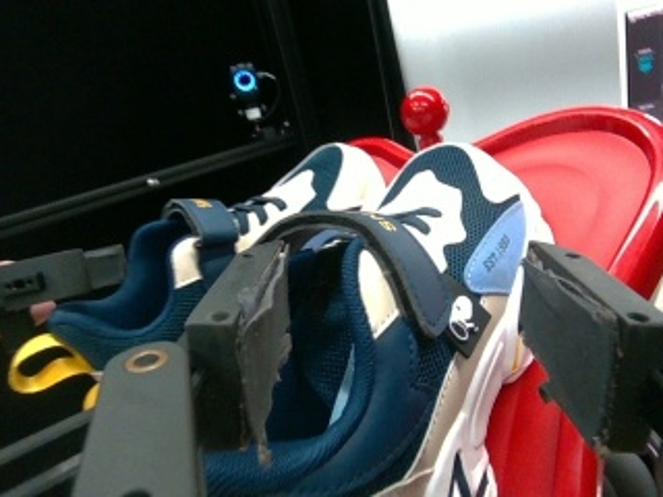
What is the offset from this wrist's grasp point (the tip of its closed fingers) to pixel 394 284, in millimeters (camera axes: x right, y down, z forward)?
(2, 4, 22)

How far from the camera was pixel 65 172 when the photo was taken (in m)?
1.063

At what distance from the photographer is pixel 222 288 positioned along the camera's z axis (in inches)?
3.26

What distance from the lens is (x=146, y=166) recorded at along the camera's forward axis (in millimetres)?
1184

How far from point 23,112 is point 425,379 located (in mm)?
1158

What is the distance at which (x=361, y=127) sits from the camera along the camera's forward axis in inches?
57.68

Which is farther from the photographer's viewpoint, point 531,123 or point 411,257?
point 531,123

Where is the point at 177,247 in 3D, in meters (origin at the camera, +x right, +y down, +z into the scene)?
(-0.078, -0.001, 0.236)

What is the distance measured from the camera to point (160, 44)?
1.188 metres

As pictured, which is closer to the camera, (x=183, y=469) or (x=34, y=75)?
(x=183, y=469)

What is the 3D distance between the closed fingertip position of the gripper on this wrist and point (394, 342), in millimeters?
26

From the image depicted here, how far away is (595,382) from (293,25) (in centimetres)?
156.0

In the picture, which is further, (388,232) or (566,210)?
(566,210)

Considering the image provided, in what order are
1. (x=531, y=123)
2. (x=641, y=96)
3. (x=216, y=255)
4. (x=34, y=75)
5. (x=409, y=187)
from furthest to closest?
1. (x=641, y=96)
2. (x=34, y=75)
3. (x=531, y=123)
4. (x=216, y=255)
5. (x=409, y=187)

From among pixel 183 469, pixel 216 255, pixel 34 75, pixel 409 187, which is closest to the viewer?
pixel 183 469

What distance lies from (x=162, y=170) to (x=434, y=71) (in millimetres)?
968

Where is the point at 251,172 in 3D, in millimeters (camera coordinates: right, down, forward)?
(-234, -226, 1367)

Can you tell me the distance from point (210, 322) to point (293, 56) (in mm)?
1479

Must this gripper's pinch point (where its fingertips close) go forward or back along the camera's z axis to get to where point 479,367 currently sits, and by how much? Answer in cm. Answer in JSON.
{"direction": "forward", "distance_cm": 4.5}

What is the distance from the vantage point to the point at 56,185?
105.1cm

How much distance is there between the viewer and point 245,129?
1.368m

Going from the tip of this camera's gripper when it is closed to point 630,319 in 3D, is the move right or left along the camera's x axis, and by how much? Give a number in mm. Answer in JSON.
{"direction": "right", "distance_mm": 26}

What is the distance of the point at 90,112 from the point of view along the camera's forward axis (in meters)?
1.092

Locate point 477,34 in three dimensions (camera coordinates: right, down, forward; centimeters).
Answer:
(47.7, -69.9, 142.6)

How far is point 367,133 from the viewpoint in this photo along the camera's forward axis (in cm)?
146.4

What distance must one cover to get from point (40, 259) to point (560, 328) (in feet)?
0.847

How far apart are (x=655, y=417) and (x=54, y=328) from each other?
244 millimetres
